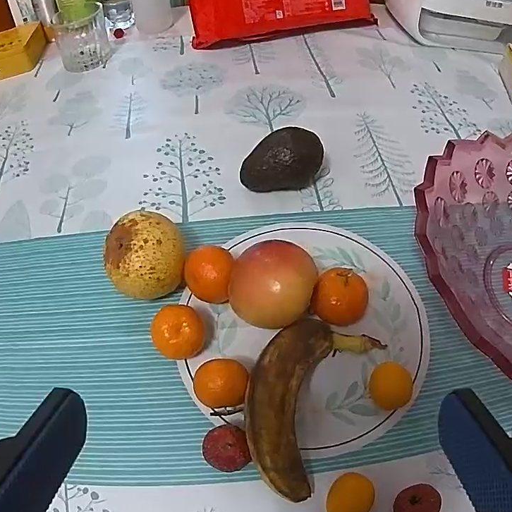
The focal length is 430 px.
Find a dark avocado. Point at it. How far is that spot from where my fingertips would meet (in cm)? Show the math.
Where the fingertips would meet: at (257, 384), depth ≈ 13.1 cm
Dark avocado: at (286, 161), depth ≈ 38.3 cm
Forward = object depth − fingertip depth = 38.3 − 13.1 = 25.2 cm
Right of the fingertips ≈ 2.6 cm
Down from the fingertips ≈ -13.5 cm
Distance = √(forward² + right² + down²) = √(25.2² + 2.6² + (-13.5)²) = 28.7 cm
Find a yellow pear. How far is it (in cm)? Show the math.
Pixel: (145, 253)
Opposite edges: (137, 298), (150, 212)
Span in pixels = √((150 − 137)² + (298 − 212)²) = 87 px
Actual span ≈ 6.7 cm
Distance = focal length × actual span / span in pixels = 430 × 6.7 / 87 = 33.1 cm
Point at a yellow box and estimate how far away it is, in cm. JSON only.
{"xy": [12, 52], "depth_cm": 53.6}
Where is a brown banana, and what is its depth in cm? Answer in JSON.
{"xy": [294, 352], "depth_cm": 28.9}
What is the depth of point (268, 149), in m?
0.38
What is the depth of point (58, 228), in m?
0.40
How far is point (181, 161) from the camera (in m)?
0.44
